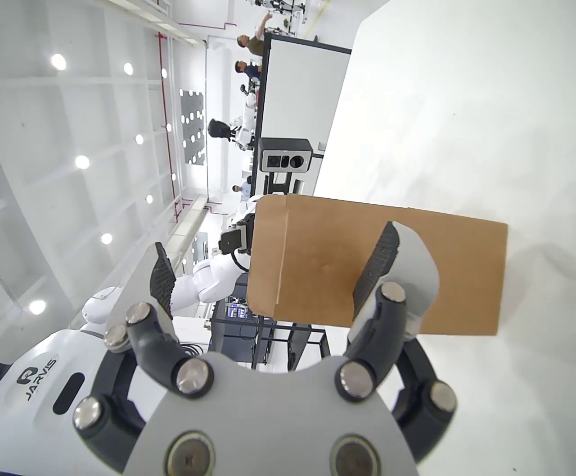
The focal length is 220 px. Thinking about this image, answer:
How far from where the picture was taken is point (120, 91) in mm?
4182

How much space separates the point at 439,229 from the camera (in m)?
0.14

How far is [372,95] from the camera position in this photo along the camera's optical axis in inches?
14.89

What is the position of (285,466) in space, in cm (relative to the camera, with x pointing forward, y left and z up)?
(4.3, -0.1, -5.1)

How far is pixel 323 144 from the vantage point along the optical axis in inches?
34.41

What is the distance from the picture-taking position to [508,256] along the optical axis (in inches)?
5.59

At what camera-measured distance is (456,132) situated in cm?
19.7

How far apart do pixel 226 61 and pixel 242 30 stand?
0.76 meters

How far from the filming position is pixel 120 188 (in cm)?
439.5

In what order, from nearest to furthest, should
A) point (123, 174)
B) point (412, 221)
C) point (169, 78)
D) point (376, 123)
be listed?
1. point (412, 221)
2. point (376, 123)
3. point (123, 174)
4. point (169, 78)

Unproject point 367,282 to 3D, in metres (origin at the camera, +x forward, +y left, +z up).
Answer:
(0.092, -0.037, -0.023)

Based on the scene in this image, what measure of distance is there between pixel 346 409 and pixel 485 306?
6.27 inches

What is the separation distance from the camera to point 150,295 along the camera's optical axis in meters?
0.08

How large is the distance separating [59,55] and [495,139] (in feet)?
16.98

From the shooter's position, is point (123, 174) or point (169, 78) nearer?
point (123, 174)

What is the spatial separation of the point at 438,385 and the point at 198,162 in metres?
6.70

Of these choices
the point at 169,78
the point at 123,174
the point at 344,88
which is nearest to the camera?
the point at 344,88

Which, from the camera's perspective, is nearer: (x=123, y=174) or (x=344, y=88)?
(x=344, y=88)

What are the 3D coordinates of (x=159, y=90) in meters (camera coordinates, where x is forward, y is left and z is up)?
(5.305, 3.032, 3.442)

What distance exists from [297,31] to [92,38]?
364.7cm

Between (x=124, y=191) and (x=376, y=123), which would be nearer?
(x=376, y=123)

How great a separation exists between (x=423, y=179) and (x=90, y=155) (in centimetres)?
504.8

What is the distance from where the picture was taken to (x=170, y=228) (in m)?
5.90
